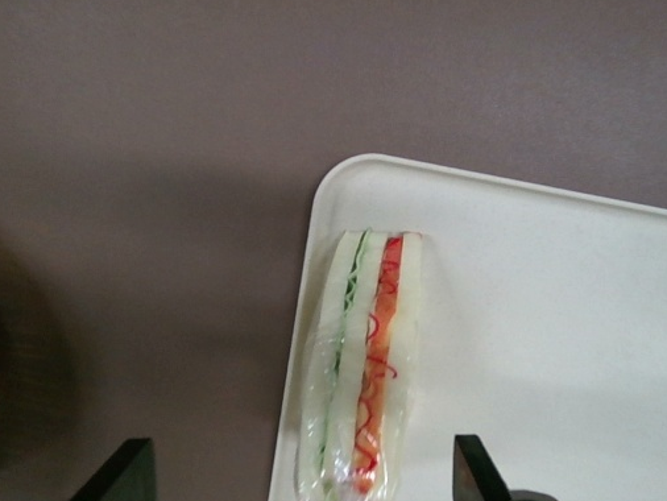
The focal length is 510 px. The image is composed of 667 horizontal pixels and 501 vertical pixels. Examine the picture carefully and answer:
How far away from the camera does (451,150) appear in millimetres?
289

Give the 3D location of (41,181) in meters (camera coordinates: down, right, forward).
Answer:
(-0.042, -0.180, 0.331)

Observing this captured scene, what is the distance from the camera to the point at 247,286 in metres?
0.323

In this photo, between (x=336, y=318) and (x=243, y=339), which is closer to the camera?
(x=336, y=318)

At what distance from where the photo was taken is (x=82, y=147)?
1.058 feet

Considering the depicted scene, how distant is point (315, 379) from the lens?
0.250 m

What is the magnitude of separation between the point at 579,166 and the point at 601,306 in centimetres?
8.3

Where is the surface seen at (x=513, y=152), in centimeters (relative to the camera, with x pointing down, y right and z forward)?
(-5.5, 10.1, 28.4)

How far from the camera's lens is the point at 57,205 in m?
0.332

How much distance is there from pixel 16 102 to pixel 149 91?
8.4 cm

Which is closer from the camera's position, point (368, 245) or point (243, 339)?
point (368, 245)

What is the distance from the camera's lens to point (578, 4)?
0.872 ft

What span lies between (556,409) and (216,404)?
21.9 cm

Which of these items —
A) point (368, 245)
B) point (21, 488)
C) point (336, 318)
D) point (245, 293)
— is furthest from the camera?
point (21, 488)

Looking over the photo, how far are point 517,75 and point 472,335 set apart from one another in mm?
150

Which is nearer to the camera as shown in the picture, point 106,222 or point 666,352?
point 666,352

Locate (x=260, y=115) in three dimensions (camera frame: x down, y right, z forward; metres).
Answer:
(-0.078, -0.042, 0.303)

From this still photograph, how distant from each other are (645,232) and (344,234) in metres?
0.172

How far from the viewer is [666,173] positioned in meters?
0.272

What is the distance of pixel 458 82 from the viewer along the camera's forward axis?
28.2 centimetres

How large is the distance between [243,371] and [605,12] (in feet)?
0.970

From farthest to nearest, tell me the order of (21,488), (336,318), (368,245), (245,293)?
(21,488) > (245,293) > (368,245) > (336,318)

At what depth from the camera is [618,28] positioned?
265 millimetres
